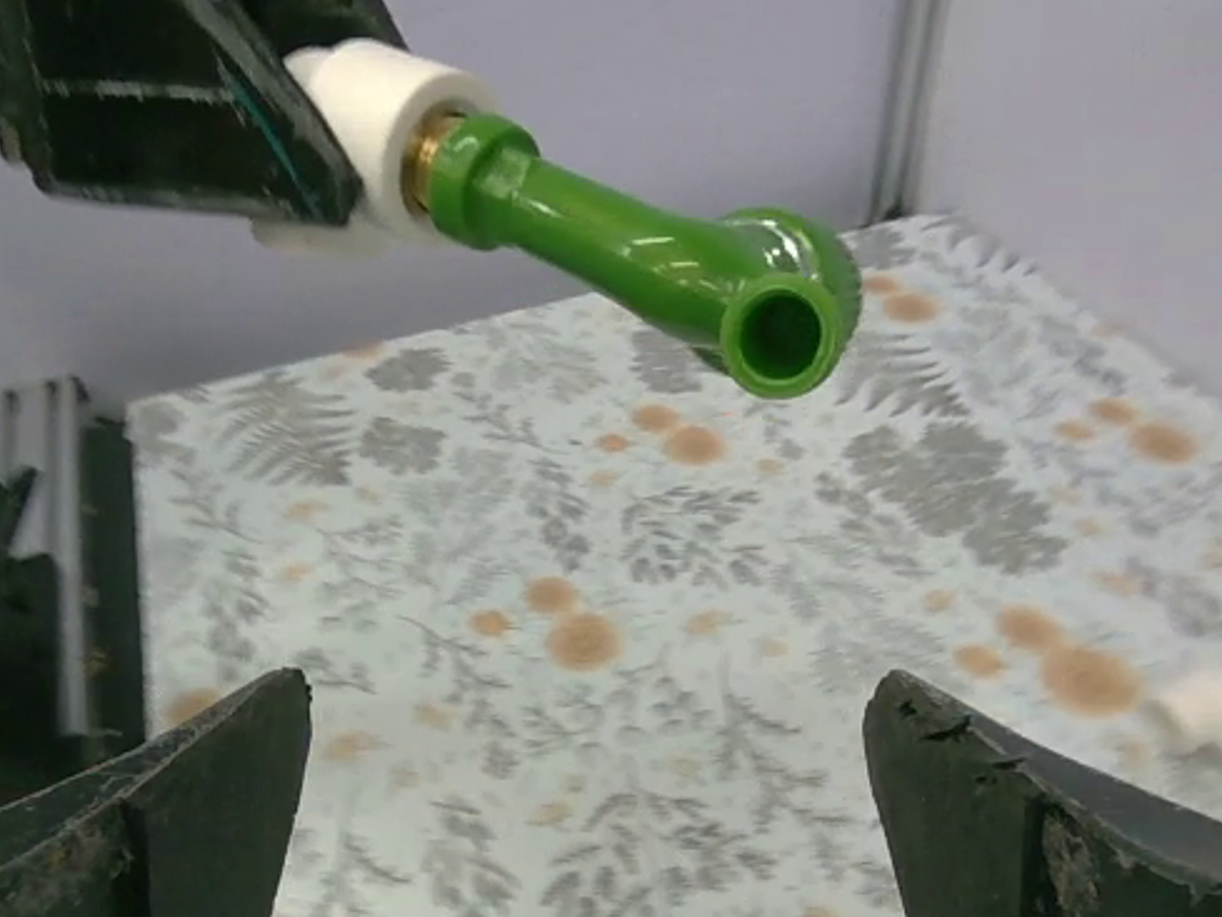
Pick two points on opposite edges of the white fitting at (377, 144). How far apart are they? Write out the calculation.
Physical size: about 4.3 cm
Endpoints: (356, 255), (396, 51)
Size in pixels = sqrt((396 - 356)^2 + (255 - 51)^2) = 208 px
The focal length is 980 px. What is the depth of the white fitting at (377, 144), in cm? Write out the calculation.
Distance = focal length * physical size / size in pixels = 980 * 4.3 / 208 = 20.3 cm
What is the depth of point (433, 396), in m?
0.707
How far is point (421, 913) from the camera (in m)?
0.434
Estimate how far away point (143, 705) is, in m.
0.527
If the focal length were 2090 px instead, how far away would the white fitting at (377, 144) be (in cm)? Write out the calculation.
Distance = focal length * physical size / size in pixels = 2090 * 4.3 / 208 = 43.2 cm
